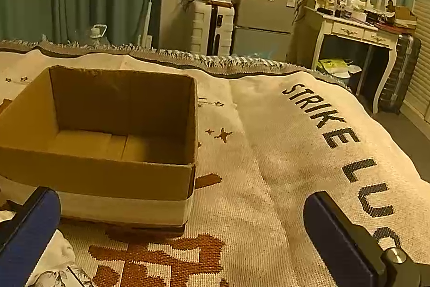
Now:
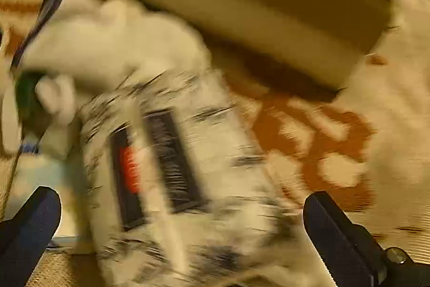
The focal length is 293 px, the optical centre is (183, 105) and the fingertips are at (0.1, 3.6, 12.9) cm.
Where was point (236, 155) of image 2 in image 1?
out of view
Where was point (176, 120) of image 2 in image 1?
out of view
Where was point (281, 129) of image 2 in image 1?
[148, 271]
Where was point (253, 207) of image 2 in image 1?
out of view
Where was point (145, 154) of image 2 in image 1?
out of view
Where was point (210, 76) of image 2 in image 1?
[68, 273]
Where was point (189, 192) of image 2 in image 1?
out of view
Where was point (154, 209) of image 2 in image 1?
out of view
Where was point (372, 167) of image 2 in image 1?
[228, 272]
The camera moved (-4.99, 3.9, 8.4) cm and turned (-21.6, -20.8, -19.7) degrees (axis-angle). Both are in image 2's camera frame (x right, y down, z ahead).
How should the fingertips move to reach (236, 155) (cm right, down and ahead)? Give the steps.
Same point in image 1: out of view, so can't triangulate
Estimated depth ≈ 12.6 cm
Right of the camera = (x - centre x) * depth / focal length = (236 - 183) * 12.6 / 293 = 2.3 cm
Down from the camera = (y - centre y) * depth / focal length = (155 - 105) * 12.6 / 293 = 2.2 cm
From the fingertips = (right, down, depth) - fingertips = (2.3, 2.2, 12.6) - (0.1, 3.6, 12.9) = (2.2, -1.4, -0.3) cm
Would closing now pinch that exact spot? maybe
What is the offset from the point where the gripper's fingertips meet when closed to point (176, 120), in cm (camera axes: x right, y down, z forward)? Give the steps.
Same point in image 1: out of view, so can't triangulate
Estimated depth ≈ 13.8 cm
Right of the camera = (x - centre x) * depth / focal length = (176 - 183) * 13.8 / 293 = -0.3 cm
Down from the camera = (y - centre y) * depth / focal length = (120 - 105) * 13.8 / 293 = 0.7 cm
From the fingertips = (right, down, depth) - fingertips = (-0.3, 0.7, 13.8) - (0.1, 3.6, 12.9) = (-0.4, -2.9, 0.9) cm
Would closing now pinch that exact spot? no
